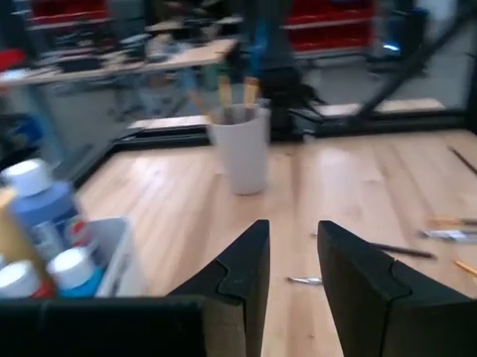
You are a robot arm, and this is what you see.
Question: Which sideways direction, right or left, would bring the gripper nearer to the white cup as the camera sees it?
Options: right | left
Answer: left

Question: Suppose an object were set at the exact midpoint of the white cap @ column 28, row 177 and the white cup. Would it show up left of the white cap @ column 28, row 177 in the image?
Options: yes | no
Answer: no

Question: Would a gripper entering from the right border of the photo reach the white cap @ column 28, row 177 sooner than one entering from the left border?
Options: yes | no
Answer: no

